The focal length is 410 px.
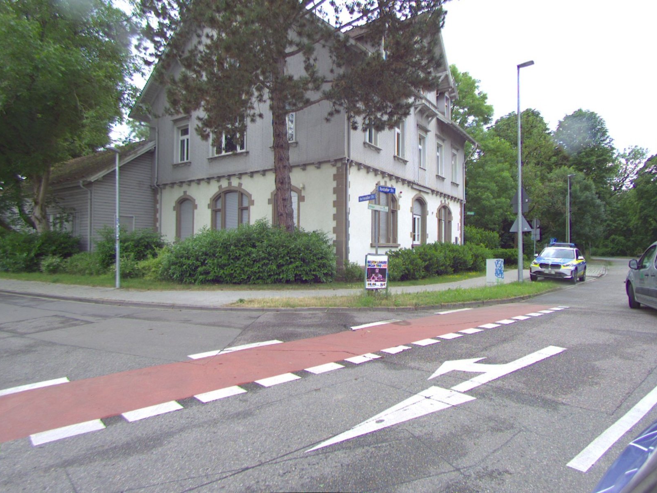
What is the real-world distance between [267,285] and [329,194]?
516cm

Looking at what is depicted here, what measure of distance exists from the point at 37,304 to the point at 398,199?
15418 mm

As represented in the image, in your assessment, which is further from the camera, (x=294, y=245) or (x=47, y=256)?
(x=47, y=256)

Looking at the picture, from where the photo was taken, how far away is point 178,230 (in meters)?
22.4

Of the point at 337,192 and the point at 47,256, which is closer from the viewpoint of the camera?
the point at 337,192

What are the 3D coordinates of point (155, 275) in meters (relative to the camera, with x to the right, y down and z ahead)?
(-6.29, 1.02, 14.56)

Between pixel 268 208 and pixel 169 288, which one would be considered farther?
pixel 268 208

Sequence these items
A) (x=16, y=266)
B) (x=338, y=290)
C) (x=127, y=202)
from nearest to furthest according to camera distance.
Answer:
(x=338, y=290) → (x=16, y=266) → (x=127, y=202)

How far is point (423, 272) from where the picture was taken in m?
16.9

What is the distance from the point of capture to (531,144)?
40.4m

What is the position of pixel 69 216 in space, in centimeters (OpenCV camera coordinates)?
(-1421, -158, 2190)

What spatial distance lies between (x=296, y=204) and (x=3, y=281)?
12.3 m

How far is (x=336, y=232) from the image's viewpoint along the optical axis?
53.9 feet

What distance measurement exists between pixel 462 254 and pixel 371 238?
5.24 m

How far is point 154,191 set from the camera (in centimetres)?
2351

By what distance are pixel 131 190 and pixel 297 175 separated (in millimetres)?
10862

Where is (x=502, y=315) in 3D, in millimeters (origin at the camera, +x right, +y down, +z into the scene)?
(3767, 1438, 8960)

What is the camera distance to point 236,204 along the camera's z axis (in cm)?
1986

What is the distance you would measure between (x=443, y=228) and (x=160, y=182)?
17.8 metres

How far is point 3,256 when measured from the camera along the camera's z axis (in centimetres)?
1924

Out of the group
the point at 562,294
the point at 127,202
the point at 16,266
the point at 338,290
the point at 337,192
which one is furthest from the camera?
the point at 127,202

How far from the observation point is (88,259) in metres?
17.0

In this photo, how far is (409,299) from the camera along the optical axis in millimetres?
11013
